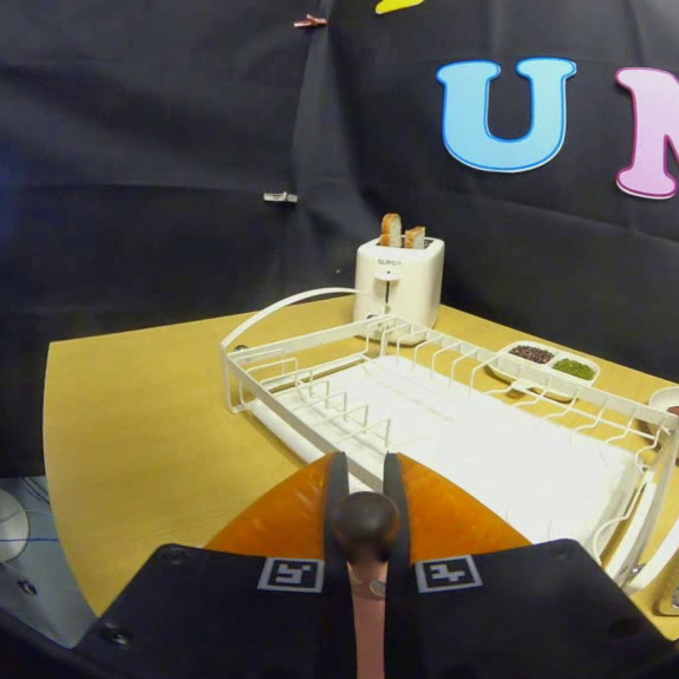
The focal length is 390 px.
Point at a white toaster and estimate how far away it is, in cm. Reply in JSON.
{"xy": [399, 274], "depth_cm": 55.8}
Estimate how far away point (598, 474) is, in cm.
28.6
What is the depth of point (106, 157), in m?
0.67
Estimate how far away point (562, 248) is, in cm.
68.0
